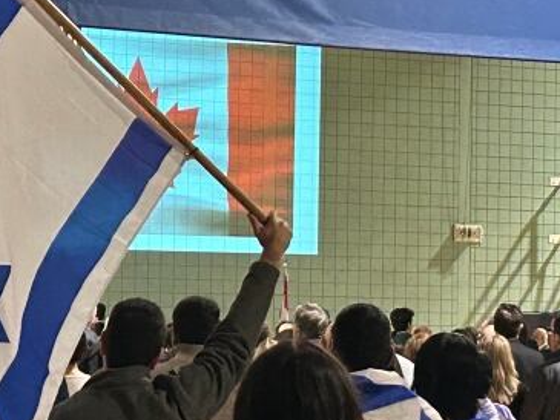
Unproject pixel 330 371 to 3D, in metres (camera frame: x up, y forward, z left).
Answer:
(-0.23, 2.19, -0.07)

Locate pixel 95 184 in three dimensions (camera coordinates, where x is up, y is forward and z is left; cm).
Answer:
(6, 382, 47)

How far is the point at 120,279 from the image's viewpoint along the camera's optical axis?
16524 millimetres

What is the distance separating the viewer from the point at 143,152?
3843mm

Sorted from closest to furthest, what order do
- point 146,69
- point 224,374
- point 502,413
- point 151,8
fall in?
point 224,374, point 502,413, point 151,8, point 146,69

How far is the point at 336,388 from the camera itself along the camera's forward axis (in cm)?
218

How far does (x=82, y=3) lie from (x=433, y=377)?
2.87m

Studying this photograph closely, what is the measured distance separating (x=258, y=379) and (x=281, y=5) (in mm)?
5269

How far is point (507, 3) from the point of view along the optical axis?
7.77 m

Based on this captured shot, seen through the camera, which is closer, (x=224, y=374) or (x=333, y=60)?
(x=224, y=374)

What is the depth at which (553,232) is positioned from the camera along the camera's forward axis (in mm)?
18596

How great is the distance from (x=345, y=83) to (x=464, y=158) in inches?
68.7

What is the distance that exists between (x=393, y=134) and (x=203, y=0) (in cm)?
1088

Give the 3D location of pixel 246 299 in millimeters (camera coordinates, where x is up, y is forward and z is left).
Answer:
(-218, 3691, 82)

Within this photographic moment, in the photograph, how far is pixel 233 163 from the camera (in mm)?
16655

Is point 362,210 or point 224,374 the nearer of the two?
point 224,374

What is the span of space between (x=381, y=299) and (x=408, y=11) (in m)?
10.4

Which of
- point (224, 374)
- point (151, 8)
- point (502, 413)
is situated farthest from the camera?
point (151, 8)

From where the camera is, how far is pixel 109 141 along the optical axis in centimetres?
384

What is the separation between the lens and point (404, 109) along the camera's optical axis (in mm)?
17938

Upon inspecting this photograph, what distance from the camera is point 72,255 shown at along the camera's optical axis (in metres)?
3.77

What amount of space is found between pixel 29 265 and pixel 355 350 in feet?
4.09

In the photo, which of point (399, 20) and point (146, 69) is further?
point (146, 69)
